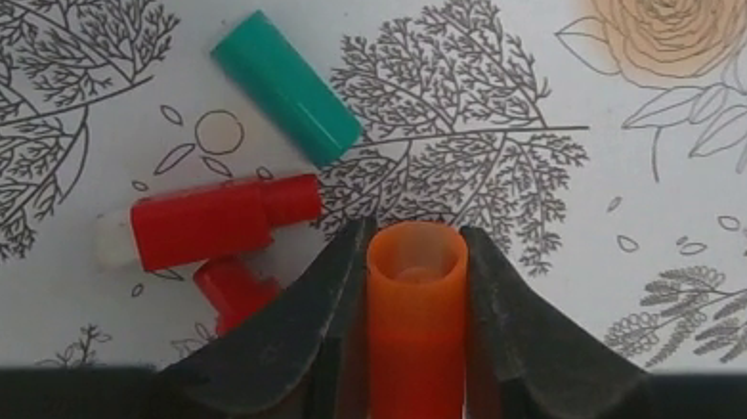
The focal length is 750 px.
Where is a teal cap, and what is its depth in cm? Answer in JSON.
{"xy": [255, 56], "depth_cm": 13.7}
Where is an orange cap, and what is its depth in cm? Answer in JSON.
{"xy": [415, 259], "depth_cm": 12.8}
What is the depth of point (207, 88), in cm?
14.5
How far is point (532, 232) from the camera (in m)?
0.161
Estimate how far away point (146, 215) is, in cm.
13.4
